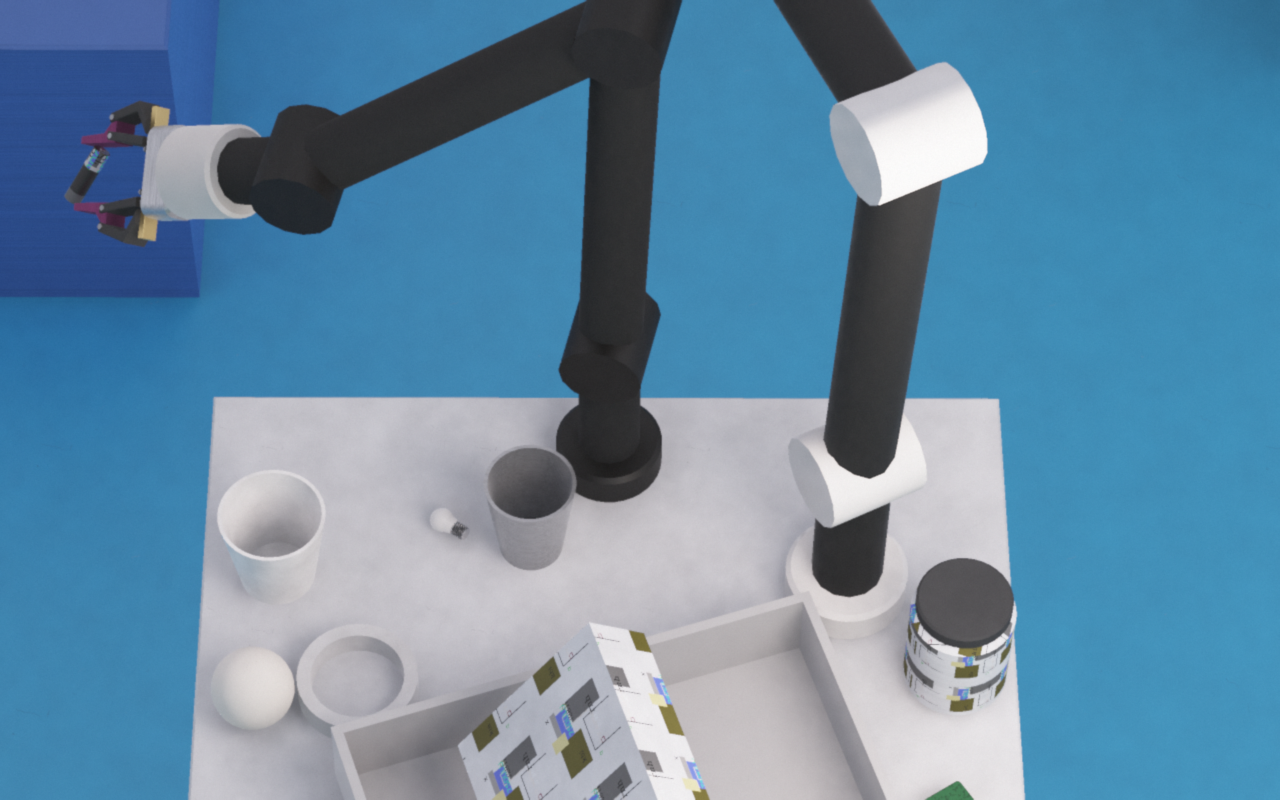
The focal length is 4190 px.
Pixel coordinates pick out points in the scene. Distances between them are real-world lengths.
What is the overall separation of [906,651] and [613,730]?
0.329m

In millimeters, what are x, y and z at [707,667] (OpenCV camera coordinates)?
(55, 217, 3396)

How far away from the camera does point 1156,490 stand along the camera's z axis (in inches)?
177.15

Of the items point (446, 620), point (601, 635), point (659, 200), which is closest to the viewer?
point (601, 635)

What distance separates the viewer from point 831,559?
3.372m

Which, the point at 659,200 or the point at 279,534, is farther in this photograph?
the point at 659,200

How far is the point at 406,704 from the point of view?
336.1 centimetres

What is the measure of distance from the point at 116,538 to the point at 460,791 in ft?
3.922

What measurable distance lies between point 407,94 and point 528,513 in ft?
1.616

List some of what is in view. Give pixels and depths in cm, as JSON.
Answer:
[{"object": "battery", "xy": [87, 174], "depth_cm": 335.3}]

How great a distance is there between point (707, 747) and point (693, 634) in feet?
0.312

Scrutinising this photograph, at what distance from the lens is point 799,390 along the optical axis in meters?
4.568

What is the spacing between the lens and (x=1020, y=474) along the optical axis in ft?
14.795

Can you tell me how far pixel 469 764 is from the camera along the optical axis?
128.19 inches

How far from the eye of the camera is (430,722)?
10.890 ft

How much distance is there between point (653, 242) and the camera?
4679mm

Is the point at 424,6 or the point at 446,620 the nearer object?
the point at 446,620

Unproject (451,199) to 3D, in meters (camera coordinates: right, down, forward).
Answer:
(-0.212, -0.225, 4.710)
